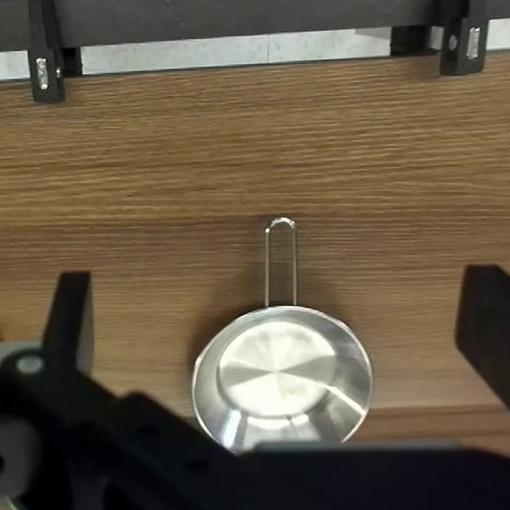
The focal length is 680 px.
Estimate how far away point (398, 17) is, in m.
0.436
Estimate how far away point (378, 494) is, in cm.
8.7
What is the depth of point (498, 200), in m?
0.484
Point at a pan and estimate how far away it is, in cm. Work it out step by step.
Position in the image: (281, 367)
Edge pixels: (233, 320), (372, 392)
Apparent size = sqrt((372 - 233)^2 + (392 - 320)^2) = 157 px
Real size: about 12.1 cm
Depth = focal length * real size / apparent size = 680 * 12.1 / 157 = 52.4 cm
